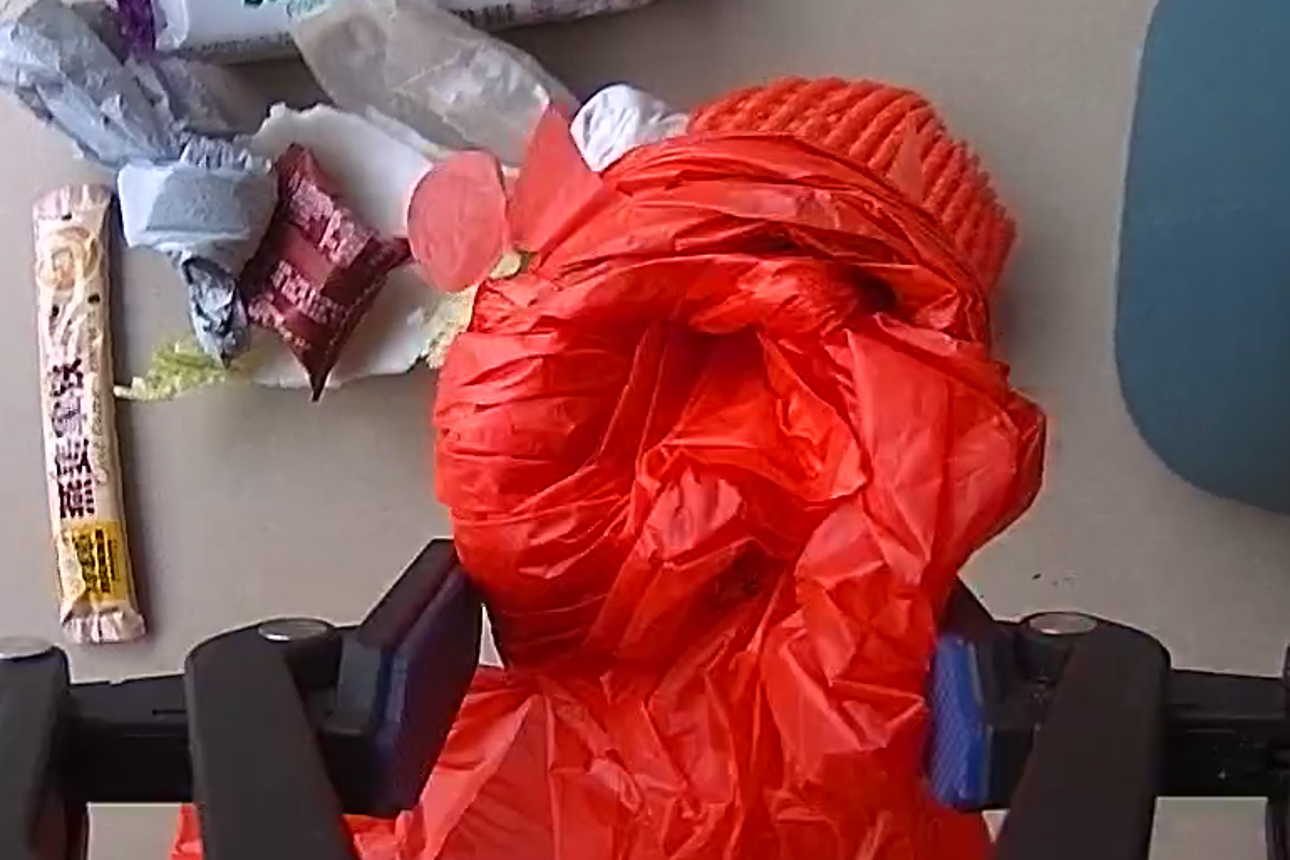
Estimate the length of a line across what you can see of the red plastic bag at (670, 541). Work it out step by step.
True span ≈ 5.4 cm
Edge pixels: (450, 510), (951, 582)
Span in pixels = √((951 − 450)² + (582 − 510)²) = 506 px
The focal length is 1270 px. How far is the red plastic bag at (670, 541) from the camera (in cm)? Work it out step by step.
Depth = focal length × true span ÷ span in pixels = 1270 × 5.4 ÷ 506 = 13.6 cm
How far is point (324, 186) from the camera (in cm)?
37.8
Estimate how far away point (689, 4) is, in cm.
43.3
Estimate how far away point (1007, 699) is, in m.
0.10
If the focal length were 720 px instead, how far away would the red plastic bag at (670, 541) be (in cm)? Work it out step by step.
Depth = focal length × true span ÷ span in pixels = 720 × 5.4 ÷ 506 = 7.7 cm
